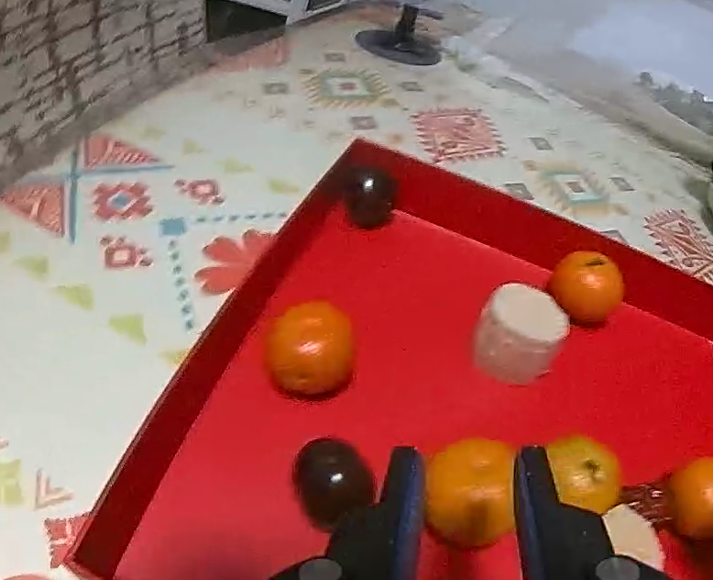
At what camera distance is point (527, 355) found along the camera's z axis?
212mm

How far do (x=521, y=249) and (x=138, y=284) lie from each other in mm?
188

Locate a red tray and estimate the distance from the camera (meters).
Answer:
(659,411), 0.231 meters

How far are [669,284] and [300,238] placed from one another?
0.19 metres

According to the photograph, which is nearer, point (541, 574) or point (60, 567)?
point (541, 574)

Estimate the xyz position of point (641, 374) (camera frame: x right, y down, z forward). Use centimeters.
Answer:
(13.7, 4.1, 24.6)

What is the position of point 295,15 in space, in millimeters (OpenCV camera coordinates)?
(-181, -693, 1314)

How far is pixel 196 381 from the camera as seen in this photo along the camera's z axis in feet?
0.59

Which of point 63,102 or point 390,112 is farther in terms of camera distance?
point 63,102

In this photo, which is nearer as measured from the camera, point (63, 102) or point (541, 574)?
point (541, 574)

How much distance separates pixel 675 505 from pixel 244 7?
1.53 metres

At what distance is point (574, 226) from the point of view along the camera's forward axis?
0.27 metres

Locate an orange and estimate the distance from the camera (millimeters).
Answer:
(470, 491), 156 millimeters

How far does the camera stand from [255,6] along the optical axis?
135.0 cm

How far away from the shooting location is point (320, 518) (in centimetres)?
16.0

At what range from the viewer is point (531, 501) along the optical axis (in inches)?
3.63

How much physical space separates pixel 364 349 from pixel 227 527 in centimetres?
9.2

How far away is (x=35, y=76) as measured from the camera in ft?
1.44

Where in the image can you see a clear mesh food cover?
(706, 61)

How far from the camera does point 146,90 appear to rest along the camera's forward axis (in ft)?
1.15
